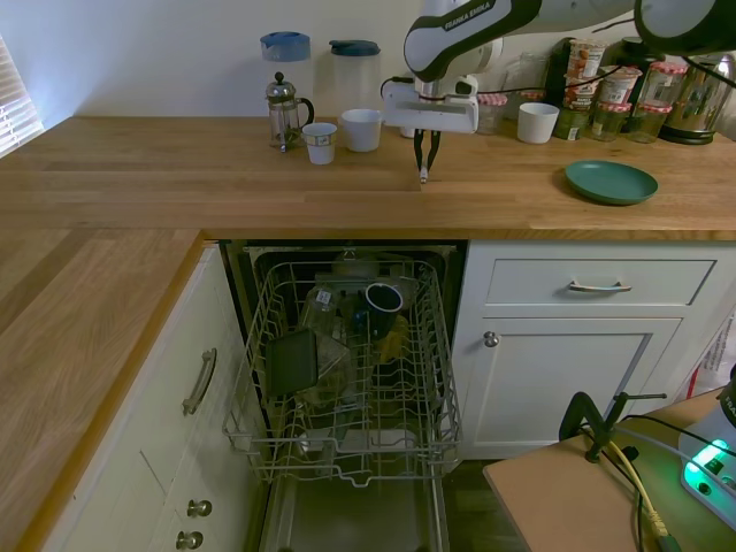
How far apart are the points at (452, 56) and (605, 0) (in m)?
0.217
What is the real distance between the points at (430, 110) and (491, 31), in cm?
29.2
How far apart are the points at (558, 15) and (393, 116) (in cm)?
40.2
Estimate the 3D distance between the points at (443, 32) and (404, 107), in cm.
24.2
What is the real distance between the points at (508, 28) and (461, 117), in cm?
30.2
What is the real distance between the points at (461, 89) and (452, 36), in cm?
19.9
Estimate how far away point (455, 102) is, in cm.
90.7
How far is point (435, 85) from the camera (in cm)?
87.2
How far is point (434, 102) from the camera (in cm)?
91.9
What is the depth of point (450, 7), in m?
0.789
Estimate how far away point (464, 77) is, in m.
0.886
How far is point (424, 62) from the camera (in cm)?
73.6
